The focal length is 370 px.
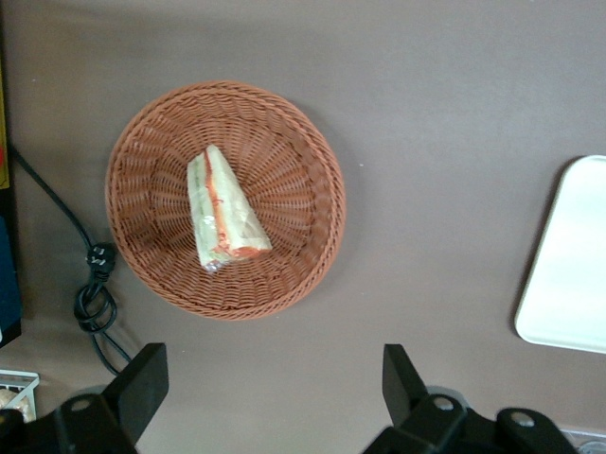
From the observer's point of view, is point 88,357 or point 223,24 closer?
point 223,24

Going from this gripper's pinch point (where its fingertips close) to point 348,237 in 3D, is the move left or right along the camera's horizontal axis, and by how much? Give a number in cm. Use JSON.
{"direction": "right", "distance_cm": 7.1}

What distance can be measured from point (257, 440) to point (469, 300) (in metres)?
0.406

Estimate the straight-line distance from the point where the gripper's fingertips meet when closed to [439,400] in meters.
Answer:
0.078

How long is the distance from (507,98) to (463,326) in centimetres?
31.2

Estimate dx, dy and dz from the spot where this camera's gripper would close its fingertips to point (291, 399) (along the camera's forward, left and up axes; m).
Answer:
(0.413, 0.011, -0.212)

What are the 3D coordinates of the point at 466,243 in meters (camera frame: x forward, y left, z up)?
(0.495, -0.217, -0.016)

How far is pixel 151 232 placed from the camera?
1.609 ft

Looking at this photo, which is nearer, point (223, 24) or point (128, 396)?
point (128, 396)

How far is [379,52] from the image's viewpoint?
43.6 cm

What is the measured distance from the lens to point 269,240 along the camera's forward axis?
0.487 metres

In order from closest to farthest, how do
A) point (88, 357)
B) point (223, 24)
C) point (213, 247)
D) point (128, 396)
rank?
point (128, 396) < point (213, 247) < point (223, 24) < point (88, 357)

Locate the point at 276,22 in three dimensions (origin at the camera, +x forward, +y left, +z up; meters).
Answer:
(0.432, 0.035, 0.249)

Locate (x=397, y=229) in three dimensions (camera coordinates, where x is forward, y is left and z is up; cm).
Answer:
(49.4, -12.3, 0.3)

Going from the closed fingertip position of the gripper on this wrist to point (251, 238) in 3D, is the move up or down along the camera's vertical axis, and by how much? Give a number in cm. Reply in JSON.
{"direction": "up", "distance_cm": 4.5}

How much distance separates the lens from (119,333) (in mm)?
556

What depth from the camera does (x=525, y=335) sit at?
1.715 feet

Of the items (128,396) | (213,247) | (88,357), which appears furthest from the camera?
(88,357)

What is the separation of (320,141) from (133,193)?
0.808 feet

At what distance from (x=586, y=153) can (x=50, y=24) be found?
679mm

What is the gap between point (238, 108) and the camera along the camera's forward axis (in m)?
0.430

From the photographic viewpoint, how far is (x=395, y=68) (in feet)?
1.445

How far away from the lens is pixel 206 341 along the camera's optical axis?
55.4 centimetres

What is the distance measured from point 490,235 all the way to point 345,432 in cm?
38.3

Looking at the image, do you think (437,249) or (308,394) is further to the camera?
(308,394)

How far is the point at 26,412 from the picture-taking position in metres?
0.578

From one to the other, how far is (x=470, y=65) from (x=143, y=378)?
0.472 m
